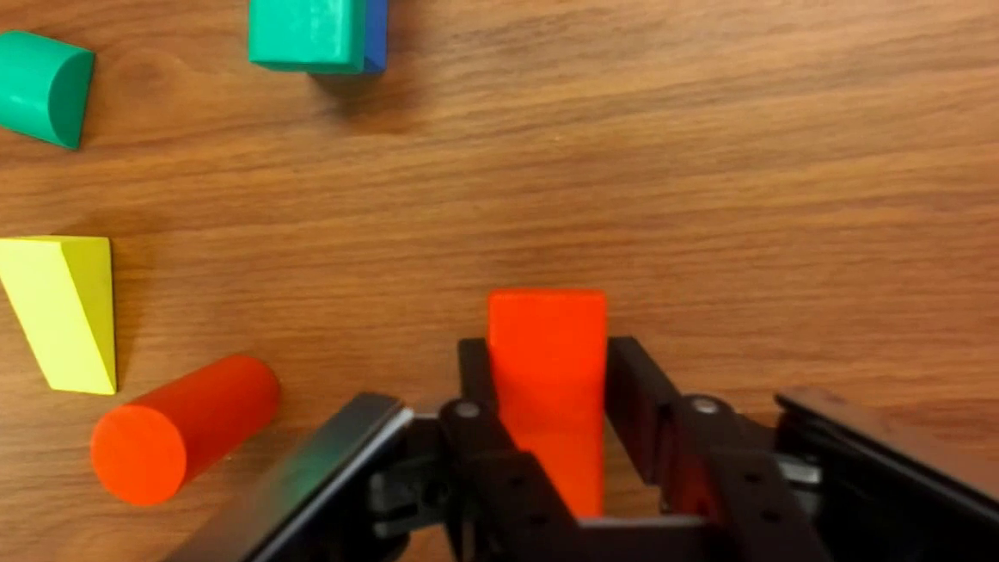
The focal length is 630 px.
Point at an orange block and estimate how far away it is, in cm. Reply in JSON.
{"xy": [163, 435], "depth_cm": 17.8}
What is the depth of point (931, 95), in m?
0.181
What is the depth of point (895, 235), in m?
0.188
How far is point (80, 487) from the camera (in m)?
0.258
